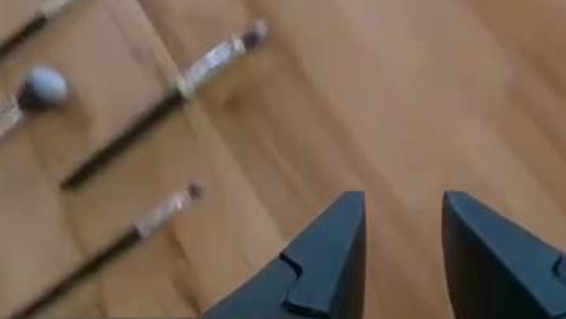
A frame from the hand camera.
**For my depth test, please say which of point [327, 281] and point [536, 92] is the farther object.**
point [536, 92]

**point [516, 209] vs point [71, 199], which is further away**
point [71, 199]

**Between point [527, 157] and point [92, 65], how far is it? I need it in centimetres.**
23.8

